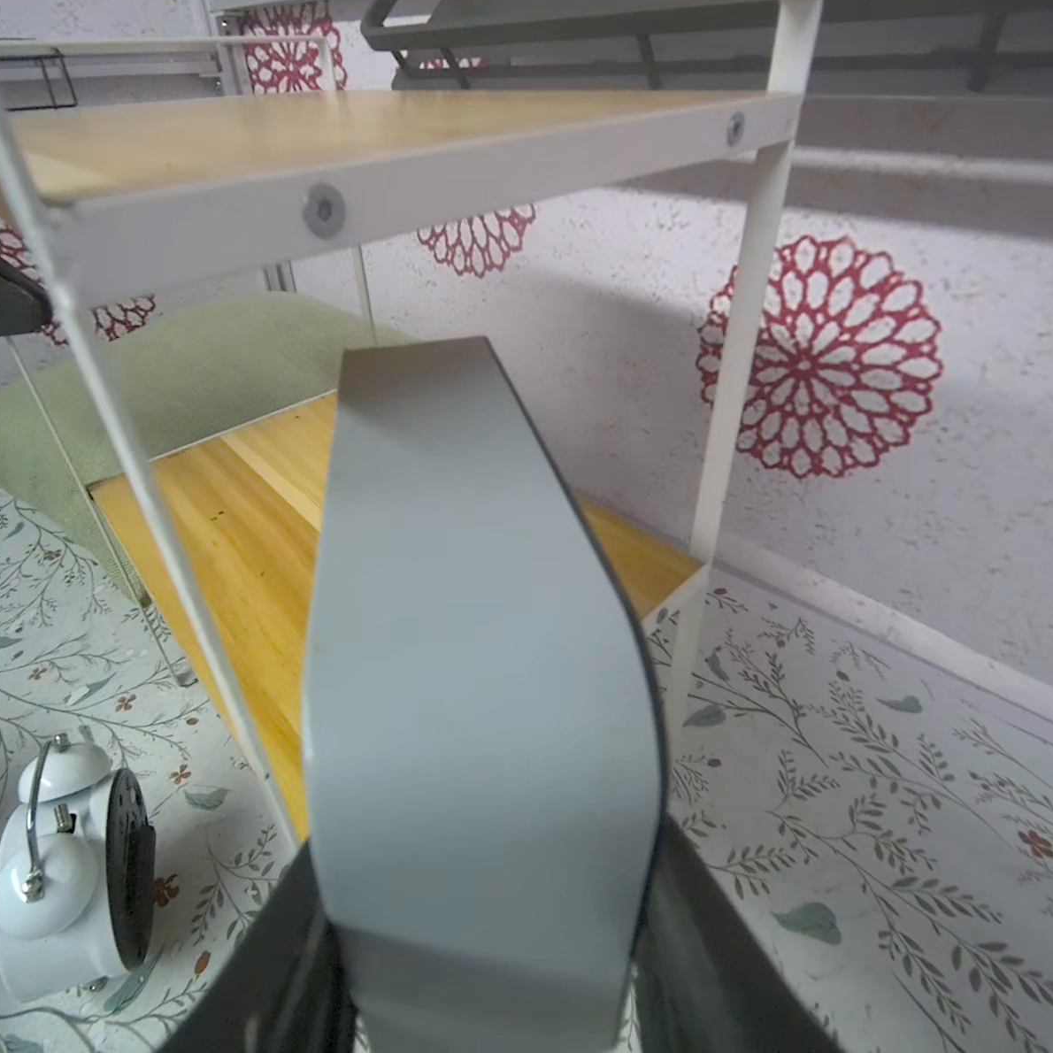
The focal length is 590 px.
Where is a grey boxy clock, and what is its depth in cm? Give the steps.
Location: (462, 634)
Edges: (303, 695), (654, 695)
Size in the image = 654 - 303 = 351 px
True size ~ 4.1 cm
Depth = focal length * true size / size in the image = 590 * 4.1 / 351 = 6.9 cm
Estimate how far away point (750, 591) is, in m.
0.50
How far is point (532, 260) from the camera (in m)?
0.58
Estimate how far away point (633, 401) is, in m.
0.56
